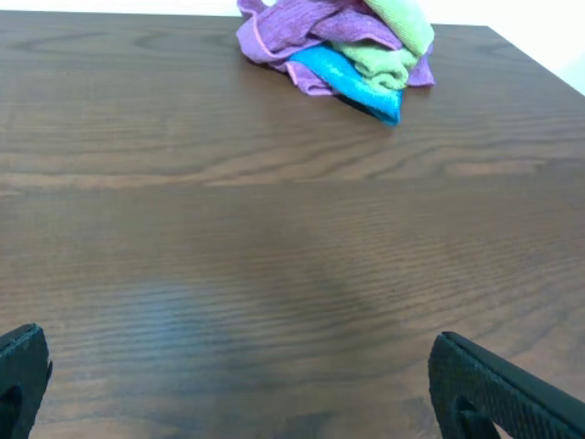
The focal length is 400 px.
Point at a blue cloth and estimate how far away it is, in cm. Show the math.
Location: (321, 59)
Edges: (300, 49), (400, 111)
Apparent span = √((400 − 300)² + (111 − 49)²) = 118 px
True span ≈ 12.6 cm
Depth = focal length × true span ÷ apparent span = 400 × 12.6 ÷ 118 = 42.7 cm
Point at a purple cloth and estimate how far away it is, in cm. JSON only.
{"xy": [289, 26], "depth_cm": 41.8}
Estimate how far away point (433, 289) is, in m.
0.275
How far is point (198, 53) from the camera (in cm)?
47.6
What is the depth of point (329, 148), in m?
0.373
